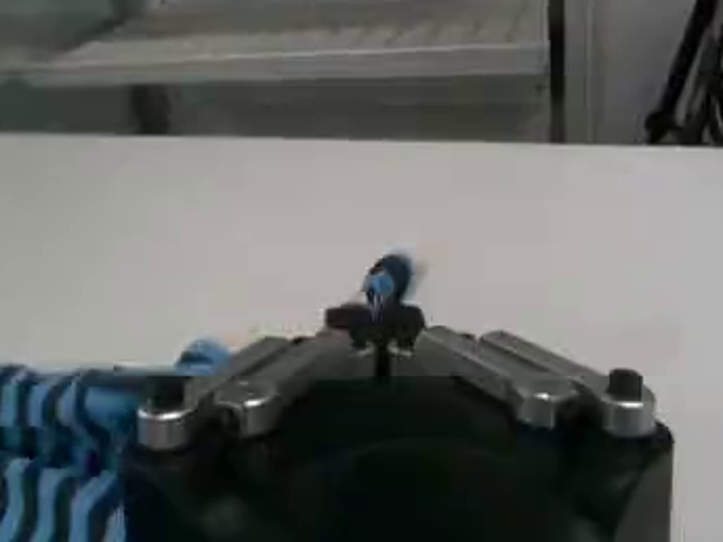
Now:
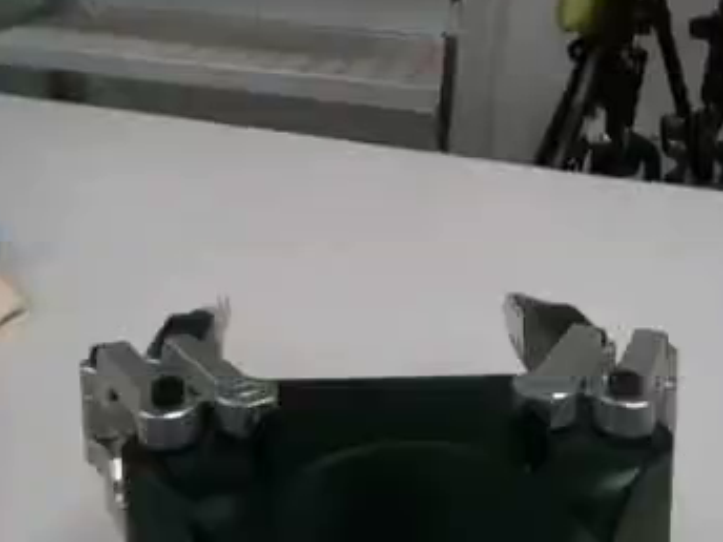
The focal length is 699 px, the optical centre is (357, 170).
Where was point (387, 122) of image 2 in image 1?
[488, 84]
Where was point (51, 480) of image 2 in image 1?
out of view
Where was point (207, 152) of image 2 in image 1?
[291, 179]
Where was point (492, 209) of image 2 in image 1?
[664, 219]
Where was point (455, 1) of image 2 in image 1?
out of view
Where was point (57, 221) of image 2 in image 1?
[124, 305]
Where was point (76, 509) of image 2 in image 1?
out of view
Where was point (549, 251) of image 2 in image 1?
out of view
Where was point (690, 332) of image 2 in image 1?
out of view
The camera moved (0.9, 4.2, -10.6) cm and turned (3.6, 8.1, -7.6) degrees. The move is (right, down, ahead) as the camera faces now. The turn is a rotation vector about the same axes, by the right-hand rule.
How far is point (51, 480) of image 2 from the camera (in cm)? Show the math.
Match in image 1: out of view, so can't triangulate
Depth ~ 25.6 cm
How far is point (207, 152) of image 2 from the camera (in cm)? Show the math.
Match in image 1: (291, 179)
Lens distortion: small
With the camera's turn undone = (291, 179) rotated by (-3.6, -8.1, 7.6) degrees = (186, 208)
Parallax in y = 208 - 152 = 56 px
Pixels from centre = 208 - 170 = 38 px
Depth = (focal length * move down - pixels from centre * move ahead) / parallax = (699 * 4.2 - 38 * (-10.6)) / 56 = (2935.8 - (-402.8)) / 56 = 3338.6 / 56 = 59.6 cm
